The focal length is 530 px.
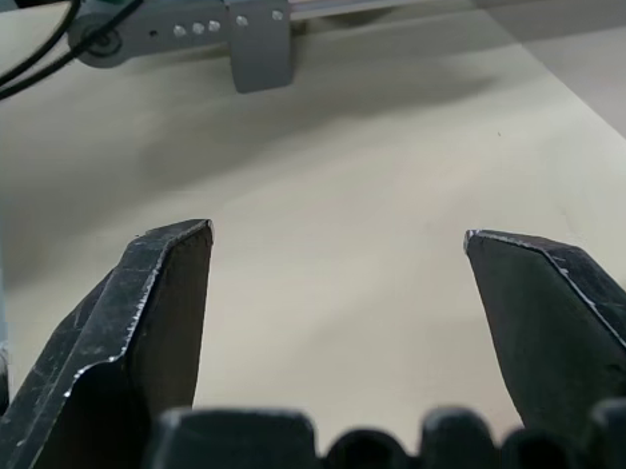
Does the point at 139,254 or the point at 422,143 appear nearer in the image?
the point at 139,254

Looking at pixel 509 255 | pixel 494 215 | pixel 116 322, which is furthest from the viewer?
pixel 494 215

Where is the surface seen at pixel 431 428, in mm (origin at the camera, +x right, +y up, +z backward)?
(12, -19, -52)

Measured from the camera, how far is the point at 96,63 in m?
0.302

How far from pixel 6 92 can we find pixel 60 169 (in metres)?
0.054

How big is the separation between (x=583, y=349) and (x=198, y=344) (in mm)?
57

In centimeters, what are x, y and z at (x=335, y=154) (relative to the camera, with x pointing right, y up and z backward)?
(1.4, 4.9, -32.2)

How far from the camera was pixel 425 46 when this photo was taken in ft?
1.271

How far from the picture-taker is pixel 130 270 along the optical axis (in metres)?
0.071

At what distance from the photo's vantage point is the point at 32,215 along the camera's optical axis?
11.33 inches

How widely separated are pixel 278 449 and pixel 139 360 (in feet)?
0.073

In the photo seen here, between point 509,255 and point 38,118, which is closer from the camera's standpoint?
point 509,255

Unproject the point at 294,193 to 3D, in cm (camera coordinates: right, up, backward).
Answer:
(-1.1, 2.4, -30.1)

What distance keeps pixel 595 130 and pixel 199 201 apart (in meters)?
0.253

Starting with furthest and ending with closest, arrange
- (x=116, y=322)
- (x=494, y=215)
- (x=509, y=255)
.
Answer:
(x=494, y=215)
(x=509, y=255)
(x=116, y=322)

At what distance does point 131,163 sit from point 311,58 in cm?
15.2

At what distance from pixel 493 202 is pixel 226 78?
197 millimetres

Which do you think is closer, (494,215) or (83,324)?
(83,324)

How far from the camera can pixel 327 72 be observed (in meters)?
0.369

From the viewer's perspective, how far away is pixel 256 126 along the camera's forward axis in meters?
0.336

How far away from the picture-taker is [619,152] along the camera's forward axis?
32.3 cm

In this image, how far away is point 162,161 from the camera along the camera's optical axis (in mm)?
316

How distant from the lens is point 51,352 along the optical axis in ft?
0.202
